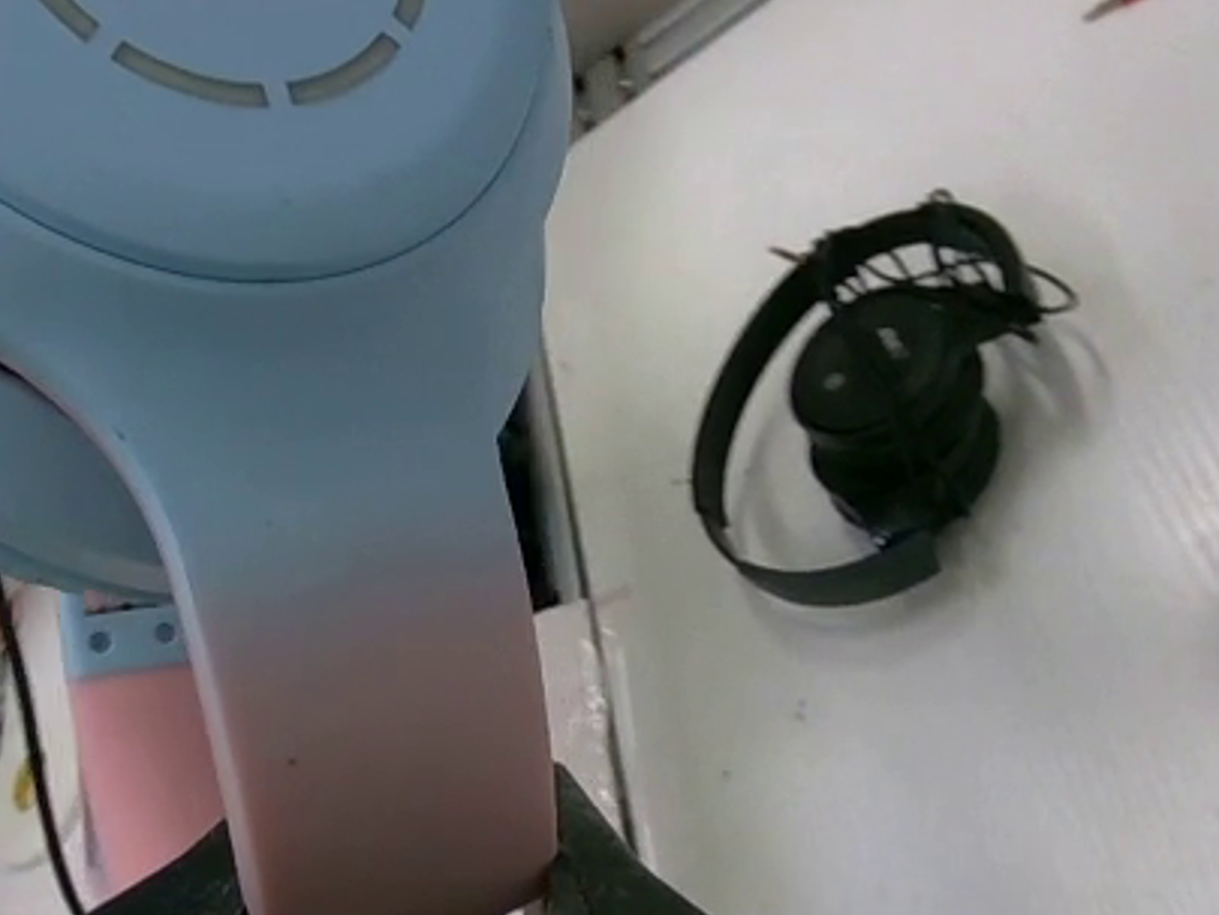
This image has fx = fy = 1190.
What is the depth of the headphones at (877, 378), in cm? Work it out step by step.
Actual size: about 16.2 cm
Opposite edges: (770, 593), (964, 206)
Size in pixels = sqrt((964 - 770)^2 + (593 - 206)^2) = 433 px
Distance = focal length * actual size / size in pixels = 1190 * 16.2 / 433 = 44.5 cm
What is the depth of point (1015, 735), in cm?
41.2
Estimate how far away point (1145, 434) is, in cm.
41.8
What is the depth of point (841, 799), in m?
0.44
